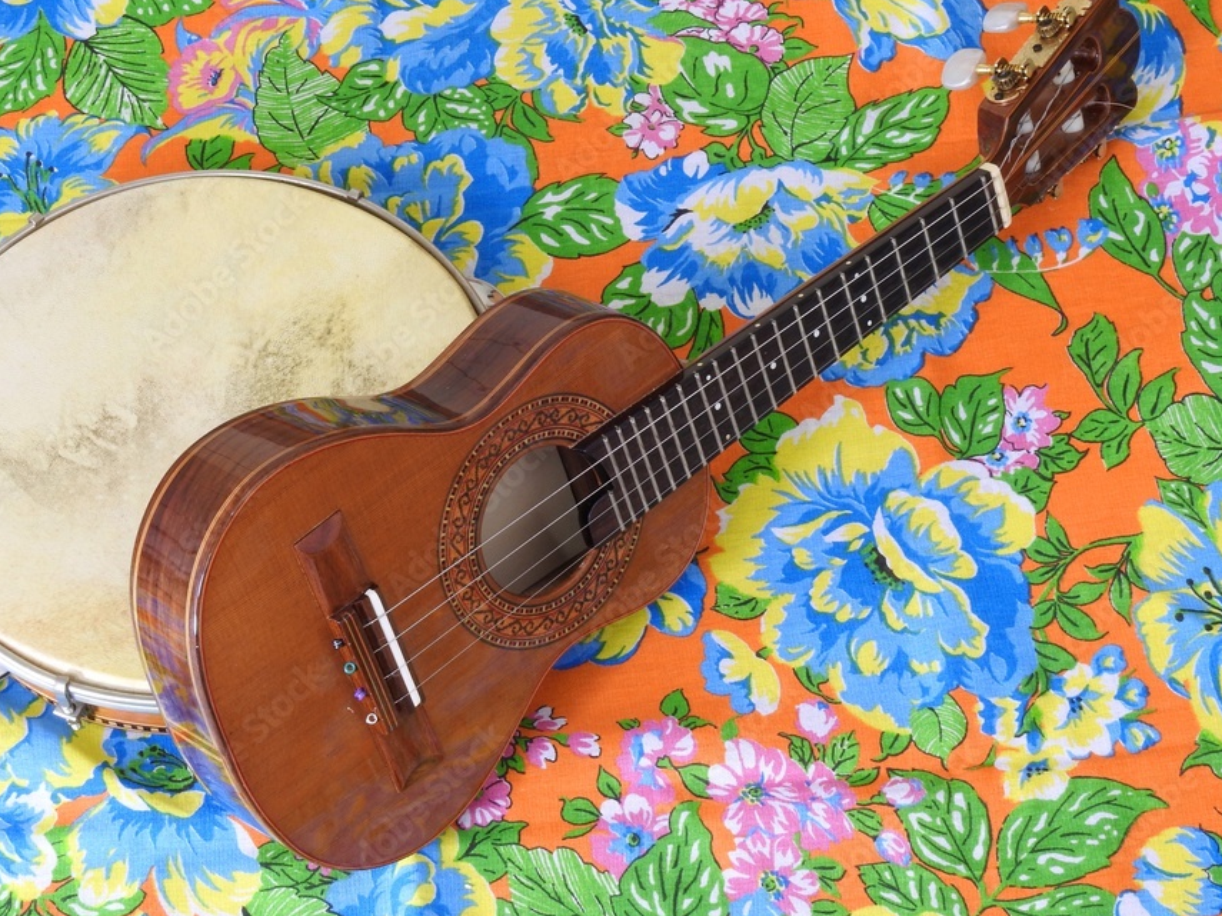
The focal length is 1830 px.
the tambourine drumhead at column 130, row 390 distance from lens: 0.830 m
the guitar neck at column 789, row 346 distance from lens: 0.883 m
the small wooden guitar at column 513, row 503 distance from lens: 0.856 m
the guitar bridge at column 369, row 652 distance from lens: 0.792 m
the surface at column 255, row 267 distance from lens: 0.853 m
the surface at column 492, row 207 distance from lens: 0.990 m
